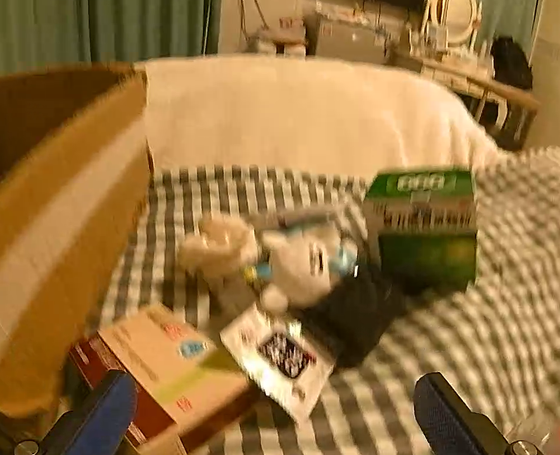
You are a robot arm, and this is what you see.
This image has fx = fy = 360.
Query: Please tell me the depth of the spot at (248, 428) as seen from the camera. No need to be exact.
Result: 17 cm, roughly.
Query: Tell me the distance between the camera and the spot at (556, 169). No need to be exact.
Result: The spot at (556, 169) sits about 35 cm away.
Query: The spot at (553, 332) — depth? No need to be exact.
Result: That's 23 cm.
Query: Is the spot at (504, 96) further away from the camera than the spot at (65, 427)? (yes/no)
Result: Yes
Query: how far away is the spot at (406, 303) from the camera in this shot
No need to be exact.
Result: I'd say 27 cm.
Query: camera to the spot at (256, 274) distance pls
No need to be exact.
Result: Close to 22 cm.
